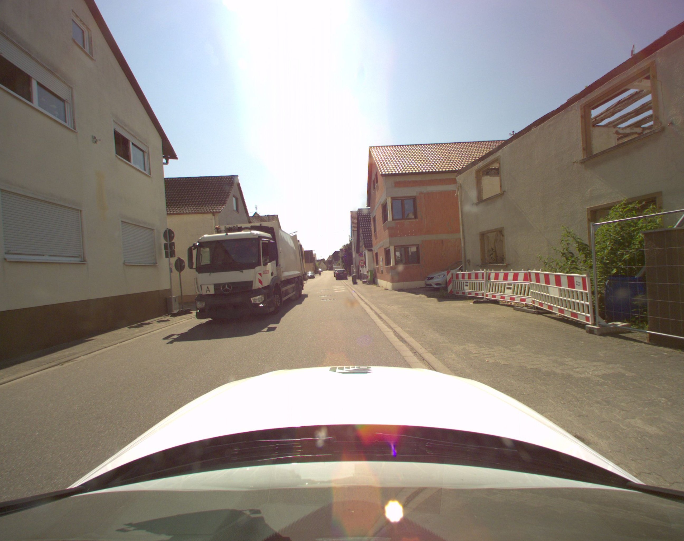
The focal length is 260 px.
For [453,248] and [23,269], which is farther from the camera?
[453,248]

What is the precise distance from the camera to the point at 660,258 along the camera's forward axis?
12.5 feet

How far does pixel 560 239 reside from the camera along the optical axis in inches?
252

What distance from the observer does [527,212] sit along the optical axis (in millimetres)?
8170

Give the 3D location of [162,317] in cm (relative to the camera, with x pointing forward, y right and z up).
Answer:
(1052, -756, -198)

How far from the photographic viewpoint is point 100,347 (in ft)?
20.3

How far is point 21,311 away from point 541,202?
13.5m

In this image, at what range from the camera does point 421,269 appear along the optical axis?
52.1 feet

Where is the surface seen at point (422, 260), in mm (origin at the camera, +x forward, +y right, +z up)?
(15881, 4692, 553)

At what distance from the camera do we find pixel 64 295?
6719mm

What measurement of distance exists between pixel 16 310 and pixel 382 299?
11028mm

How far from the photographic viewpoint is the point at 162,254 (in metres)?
11.4

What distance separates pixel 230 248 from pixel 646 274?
11.4m

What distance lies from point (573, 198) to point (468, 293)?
4507mm

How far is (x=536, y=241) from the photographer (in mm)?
7949

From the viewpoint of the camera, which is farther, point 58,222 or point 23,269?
point 58,222

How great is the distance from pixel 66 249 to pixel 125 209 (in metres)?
2.77

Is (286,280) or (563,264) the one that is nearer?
(563,264)

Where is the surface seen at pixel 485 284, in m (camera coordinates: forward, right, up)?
(9.08, 4.91, -0.53)

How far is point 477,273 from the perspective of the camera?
9.48 m

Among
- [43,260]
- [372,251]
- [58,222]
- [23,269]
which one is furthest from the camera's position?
[372,251]

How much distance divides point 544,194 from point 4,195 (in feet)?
43.9

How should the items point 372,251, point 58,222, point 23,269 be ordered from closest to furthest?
point 23,269 → point 58,222 → point 372,251
